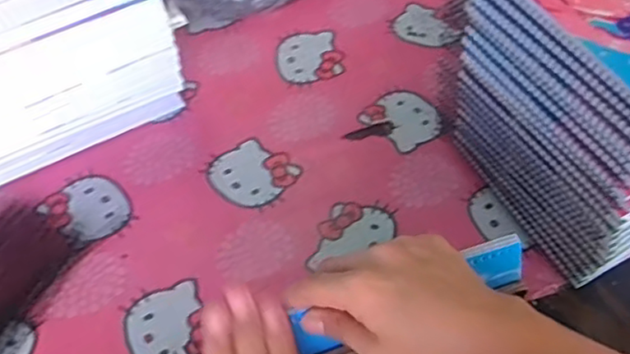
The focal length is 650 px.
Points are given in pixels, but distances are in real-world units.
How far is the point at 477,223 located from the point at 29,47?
0.41 m

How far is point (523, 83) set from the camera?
483mm

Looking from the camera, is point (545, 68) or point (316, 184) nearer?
point (545, 68)

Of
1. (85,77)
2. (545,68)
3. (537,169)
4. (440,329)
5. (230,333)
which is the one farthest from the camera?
(85,77)

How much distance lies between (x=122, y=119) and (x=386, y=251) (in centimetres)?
41.6

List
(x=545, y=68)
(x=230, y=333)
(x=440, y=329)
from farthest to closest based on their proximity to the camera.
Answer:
(x=545, y=68)
(x=230, y=333)
(x=440, y=329)

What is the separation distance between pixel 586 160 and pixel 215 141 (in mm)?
394

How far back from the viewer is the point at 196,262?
0.62m

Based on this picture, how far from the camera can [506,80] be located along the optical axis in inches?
19.78

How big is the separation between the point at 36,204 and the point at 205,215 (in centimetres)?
16.4

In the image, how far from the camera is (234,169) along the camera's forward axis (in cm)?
67.8

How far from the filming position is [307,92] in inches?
28.78

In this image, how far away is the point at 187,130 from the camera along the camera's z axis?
72.0 cm

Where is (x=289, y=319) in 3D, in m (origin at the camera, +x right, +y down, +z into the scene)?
(-0.013, 0.088, 0.406)

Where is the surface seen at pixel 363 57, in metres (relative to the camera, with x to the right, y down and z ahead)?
(0.060, -0.136, 0.752)

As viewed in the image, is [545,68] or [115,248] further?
[115,248]

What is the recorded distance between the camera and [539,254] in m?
0.57

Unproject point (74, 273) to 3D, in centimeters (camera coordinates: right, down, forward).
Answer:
(-21.0, 8.8, 63.5)

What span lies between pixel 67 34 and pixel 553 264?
0.46 metres

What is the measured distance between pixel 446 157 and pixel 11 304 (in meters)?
0.41

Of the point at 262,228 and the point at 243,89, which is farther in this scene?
the point at 243,89

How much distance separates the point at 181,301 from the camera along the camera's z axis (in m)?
0.60

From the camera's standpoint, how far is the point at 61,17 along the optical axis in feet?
1.92
